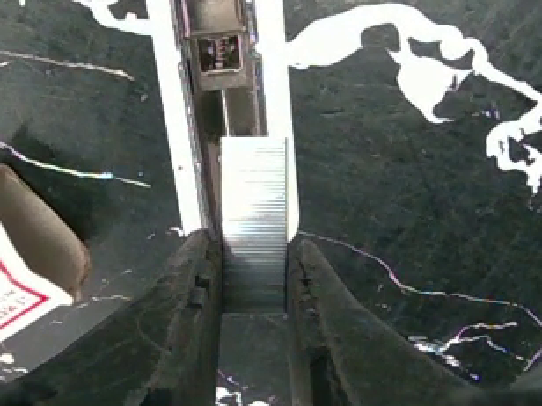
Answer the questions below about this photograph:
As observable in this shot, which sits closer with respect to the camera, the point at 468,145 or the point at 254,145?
the point at 254,145

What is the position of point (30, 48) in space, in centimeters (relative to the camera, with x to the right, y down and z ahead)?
(-5.6, -3.6, 17.6)

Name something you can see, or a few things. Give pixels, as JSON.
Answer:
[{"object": "cream stapler", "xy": [210, 27]}]

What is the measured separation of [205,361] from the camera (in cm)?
10.0

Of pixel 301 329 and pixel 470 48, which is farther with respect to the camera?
pixel 470 48

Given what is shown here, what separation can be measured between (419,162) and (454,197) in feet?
0.050

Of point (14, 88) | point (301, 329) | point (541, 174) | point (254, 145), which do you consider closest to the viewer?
point (301, 329)

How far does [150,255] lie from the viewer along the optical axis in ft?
0.682

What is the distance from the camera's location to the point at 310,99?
0.616 feet

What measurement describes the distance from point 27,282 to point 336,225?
81 millimetres

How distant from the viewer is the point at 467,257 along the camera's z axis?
21.5 cm

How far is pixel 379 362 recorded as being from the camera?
0.086 meters

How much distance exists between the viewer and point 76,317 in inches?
8.52

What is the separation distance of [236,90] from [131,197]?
0.054 meters

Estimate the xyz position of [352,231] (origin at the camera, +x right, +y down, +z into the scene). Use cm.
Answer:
(2.2, 0.7, 20.8)

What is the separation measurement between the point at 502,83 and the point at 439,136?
0.067 ft

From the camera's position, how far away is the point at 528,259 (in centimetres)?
21.7

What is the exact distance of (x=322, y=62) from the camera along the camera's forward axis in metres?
0.183
